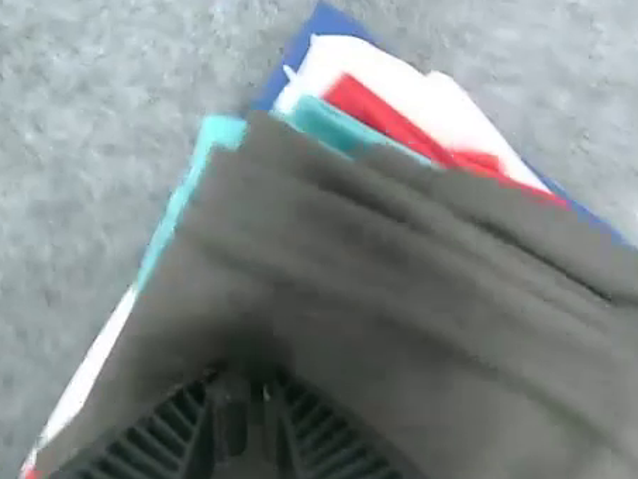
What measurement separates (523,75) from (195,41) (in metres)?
0.127

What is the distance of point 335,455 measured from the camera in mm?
100

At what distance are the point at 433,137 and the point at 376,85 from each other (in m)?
0.021

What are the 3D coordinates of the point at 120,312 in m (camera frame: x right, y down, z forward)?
(-0.056, 0.020, 0.175)

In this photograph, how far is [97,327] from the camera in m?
0.181

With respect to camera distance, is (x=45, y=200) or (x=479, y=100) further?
(x=479, y=100)

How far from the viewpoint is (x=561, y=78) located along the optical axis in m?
0.257

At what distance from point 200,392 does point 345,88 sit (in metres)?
0.085

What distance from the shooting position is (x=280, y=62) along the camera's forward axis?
20.9cm

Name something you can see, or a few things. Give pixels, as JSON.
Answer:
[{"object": "dark grey shirt", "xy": [457, 338]}]

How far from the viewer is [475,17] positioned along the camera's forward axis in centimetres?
24.3

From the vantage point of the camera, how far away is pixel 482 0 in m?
0.245

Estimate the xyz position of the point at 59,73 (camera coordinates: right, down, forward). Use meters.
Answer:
(-0.075, -0.048, 0.182)

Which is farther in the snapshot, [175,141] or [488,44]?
[488,44]

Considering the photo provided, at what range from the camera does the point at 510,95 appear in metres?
0.247

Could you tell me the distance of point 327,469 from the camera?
97mm

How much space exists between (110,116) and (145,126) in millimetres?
10
